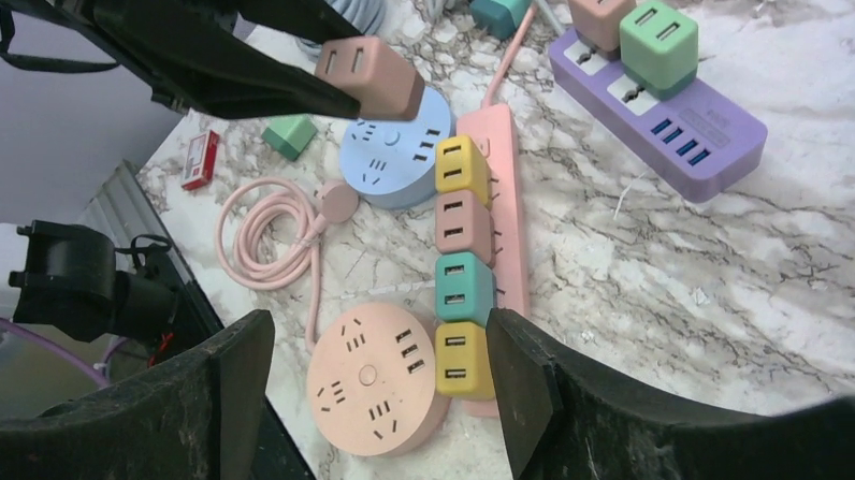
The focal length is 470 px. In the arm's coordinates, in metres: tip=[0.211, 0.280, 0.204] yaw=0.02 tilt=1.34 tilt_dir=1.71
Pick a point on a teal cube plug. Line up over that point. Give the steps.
Teal cube plug: pixel (660, 34)
Going straight down, the gripper lands at: (526, 395)
Offset right in the image ≈ 0.120 m
Offset up in the image ≈ 0.179 m
Image right, in the arm's axes = (cos(yaw), sin(yaw)) = (cos(0.02), sin(0.02)) = (1.000, 0.020)
Image up, in the arm's axes = (-sin(yaw), cos(yaw)) = (-0.020, 1.000)
Move = offset right * image right + offset up * image up = 0.120 * (1.000, 0.020) + 0.179 * (-0.020, 1.000) = (0.116, 0.181) m
Goal = tip + move = (0.211, 0.280) + (0.116, 0.181) = (0.327, 0.461) m
Length of the move = sqrt(0.116^2 + 0.181^2) = 0.215 m
Lined up already (within 0.02 m)? 0.215 >= 0.02, so no
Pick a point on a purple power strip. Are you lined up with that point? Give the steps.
Purple power strip: pixel (695, 136)
Going straight down, the gripper lands at: (526, 395)
Offset right in the image ≈ 0.129 m
Offset up in the image ≈ 0.136 m
Image right, in the arm's axes = (cos(yaw), sin(yaw)) = (cos(0.02), sin(0.02)) = (1.000, 0.020)
Image up, in the arm's axes = (-sin(yaw), cos(yaw)) = (-0.020, 1.000)
Move = offset right * image right + offset up * image up = 0.129 * (1.000, 0.020) + 0.136 * (-0.020, 1.000) = (0.126, 0.139) m
Goal = tip + move = (0.211, 0.280) + (0.126, 0.139) = (0.337, 0.419) m
Length of the move = sqrt(0.126^2 + 0.139^2) = 0.188 m
Lined up (within 0.02 m)? 0.188 >= 0.02, so no
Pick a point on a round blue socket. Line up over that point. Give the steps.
Round blue socket: pixel (388, 147)
Going straight down, the gripper lands at: (526, 395)
Offset right in the image ≈ -0.082 m
Offset up in the image ≈ 0.206 m
Image right, in the arm's axes = (cos(yaw), sin(yaw)) = (cos(0.02), sin(0.02)) = (1.000, 0.020)
Image up, in the arm's axes = (-sin(yaw), cos(yaw)) = (-0.020, 1.000)
Move = offset right * image right + offset up * image up = -0.082 * (1.000, 0.020) + 0.206 * (-0.020, 1.000) = (-0.086, 0.204) m
Goal = tip + move = (0.211, 0.280) + (-0.086, 0.204) = (0.125, 0.484) m
Length of the move = sqrt((-0.086)^2 + 0.204^2) = 0.221 m
Lined up already (within 0.02 m)? 0.221 >= 0.02, so no
